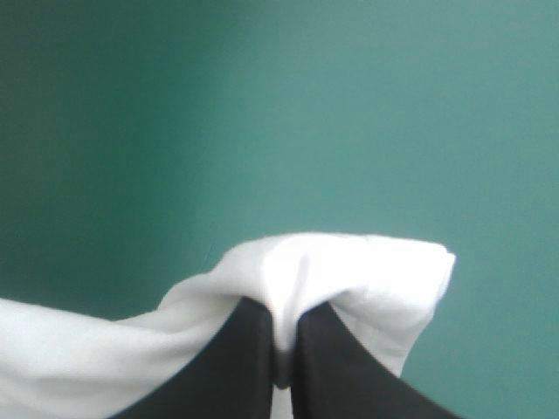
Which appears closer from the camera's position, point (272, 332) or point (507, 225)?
point (272, 332)

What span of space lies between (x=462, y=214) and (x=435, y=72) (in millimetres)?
116

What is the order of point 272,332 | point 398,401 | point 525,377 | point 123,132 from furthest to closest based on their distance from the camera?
1. point 123,132
2. point 525,377
3. point 272,332
4. point 398,401

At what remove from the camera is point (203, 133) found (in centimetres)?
31.8

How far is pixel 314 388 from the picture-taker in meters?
0.067

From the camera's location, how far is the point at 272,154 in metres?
0.312

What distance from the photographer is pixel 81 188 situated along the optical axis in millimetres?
303

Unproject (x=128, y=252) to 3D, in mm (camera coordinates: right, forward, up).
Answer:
(-99, 287, -42)

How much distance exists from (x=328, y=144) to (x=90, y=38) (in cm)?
20.9

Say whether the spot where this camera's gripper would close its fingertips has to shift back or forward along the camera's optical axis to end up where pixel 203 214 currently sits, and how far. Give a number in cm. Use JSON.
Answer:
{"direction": "forward", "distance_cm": 17.4}

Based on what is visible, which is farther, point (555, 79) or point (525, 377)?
point (555, 79)

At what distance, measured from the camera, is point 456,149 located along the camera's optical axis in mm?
313

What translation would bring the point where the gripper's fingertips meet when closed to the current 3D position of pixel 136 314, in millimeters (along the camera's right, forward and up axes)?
(-90, 151, -47)

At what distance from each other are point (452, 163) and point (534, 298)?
0.101 meters

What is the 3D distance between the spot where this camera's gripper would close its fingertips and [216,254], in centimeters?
17.0

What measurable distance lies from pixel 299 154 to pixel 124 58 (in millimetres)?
159

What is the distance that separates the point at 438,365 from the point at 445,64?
0.724ft

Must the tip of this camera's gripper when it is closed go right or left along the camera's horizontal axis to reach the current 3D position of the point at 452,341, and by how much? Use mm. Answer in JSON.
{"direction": "right", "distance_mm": 106}

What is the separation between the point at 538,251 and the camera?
11.27 inches

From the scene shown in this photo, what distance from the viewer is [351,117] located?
1.059 feet

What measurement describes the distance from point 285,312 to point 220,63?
0.915ft

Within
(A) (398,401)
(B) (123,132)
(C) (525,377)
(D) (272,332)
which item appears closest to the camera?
(A) (398,401)

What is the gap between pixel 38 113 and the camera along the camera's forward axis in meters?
0.323

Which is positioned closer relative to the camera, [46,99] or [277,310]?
[277,310]

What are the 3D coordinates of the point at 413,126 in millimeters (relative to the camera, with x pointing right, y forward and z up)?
(100, 320, 47)

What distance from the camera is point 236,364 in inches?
2.93

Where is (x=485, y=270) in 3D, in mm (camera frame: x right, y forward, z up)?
(134, 282, -53)
